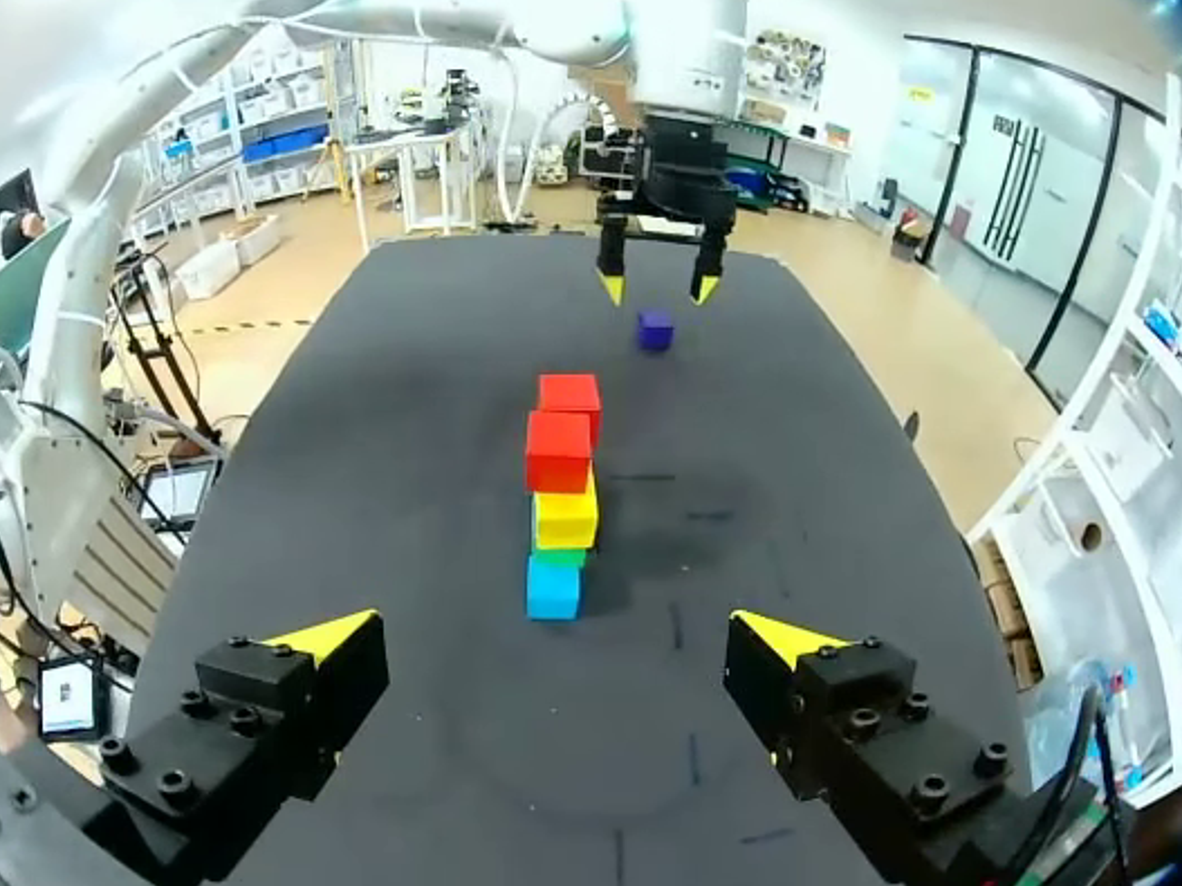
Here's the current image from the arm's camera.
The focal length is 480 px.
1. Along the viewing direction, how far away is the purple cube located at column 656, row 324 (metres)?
~0.476 m
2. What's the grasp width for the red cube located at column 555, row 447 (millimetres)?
~31 mm
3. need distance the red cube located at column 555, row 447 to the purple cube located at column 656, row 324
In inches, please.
~11.7 in
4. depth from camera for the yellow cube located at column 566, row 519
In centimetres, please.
~23.5 cm
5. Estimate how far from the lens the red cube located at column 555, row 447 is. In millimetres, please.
~225 mm
